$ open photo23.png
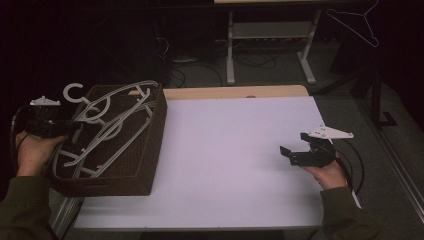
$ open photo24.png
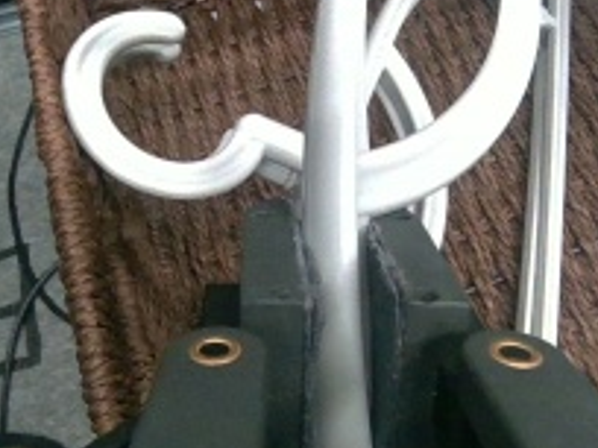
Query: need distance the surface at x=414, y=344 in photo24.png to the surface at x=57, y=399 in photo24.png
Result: approximately 92.9 cm
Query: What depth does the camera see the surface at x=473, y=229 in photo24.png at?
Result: approximately 27.0 cm
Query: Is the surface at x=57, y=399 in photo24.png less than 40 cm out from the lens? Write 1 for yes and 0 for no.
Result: 0
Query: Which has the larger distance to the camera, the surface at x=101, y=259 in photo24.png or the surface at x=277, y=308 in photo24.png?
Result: the surface at x=101, y=259 in photo24.png
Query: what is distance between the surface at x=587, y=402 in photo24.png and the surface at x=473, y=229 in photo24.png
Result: approximately 21.1 cm
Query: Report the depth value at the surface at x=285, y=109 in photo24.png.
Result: approximately 29.7 cm
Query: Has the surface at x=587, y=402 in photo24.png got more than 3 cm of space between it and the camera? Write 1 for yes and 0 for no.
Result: 1
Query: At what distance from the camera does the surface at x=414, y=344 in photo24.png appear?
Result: approximately 7.7 cm
